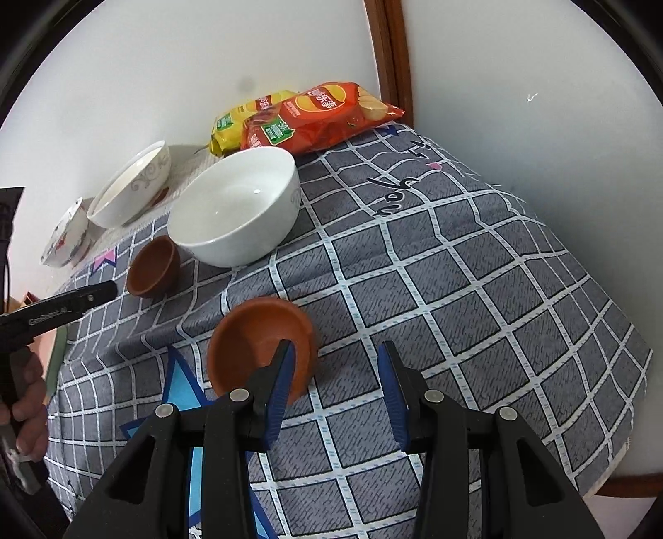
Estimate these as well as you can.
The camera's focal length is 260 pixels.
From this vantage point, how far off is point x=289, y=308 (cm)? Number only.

15.3

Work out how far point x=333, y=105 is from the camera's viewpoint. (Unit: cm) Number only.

25.3

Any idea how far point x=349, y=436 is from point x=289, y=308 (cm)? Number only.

8.5

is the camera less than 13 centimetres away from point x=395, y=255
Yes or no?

no

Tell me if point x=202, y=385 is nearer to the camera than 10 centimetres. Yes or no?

no

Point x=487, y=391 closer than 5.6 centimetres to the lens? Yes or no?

no

